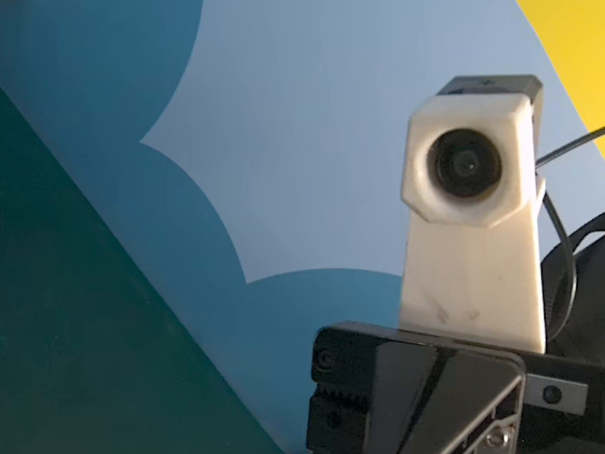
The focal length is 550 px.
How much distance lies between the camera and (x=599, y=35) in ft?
1.867

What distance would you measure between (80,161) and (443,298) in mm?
606

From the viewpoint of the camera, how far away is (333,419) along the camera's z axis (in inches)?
7.78

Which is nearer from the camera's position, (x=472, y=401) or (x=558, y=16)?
(x=472, y=401)

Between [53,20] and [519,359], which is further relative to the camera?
[53,20]

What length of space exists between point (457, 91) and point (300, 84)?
0.483 meters

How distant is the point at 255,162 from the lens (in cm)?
67.5

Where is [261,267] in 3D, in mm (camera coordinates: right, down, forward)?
(-53, 54, 705)

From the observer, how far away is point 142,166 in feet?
2.321

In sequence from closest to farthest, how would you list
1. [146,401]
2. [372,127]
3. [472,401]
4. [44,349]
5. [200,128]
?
[472,401], [44,349], [146,401], [372,127], [200,128]

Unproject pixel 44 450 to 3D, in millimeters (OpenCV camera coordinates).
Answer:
(-214, 175, 442)

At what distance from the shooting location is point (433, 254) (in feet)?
0.584

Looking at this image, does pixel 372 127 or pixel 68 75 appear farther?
pixel 68 75

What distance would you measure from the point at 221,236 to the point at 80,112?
0.223 meters

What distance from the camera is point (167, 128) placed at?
690 mm

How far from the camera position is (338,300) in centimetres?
69.2

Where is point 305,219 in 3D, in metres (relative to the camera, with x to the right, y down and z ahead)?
(0.004, -0.002, 0.678)

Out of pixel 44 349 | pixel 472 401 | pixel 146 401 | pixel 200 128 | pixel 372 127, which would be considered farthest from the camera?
pixel 200 128

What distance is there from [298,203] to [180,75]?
0.195 m

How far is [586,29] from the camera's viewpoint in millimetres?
571

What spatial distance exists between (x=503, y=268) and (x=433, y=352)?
32mm

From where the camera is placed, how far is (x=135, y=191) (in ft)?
2.312

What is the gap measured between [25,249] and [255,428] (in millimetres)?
332
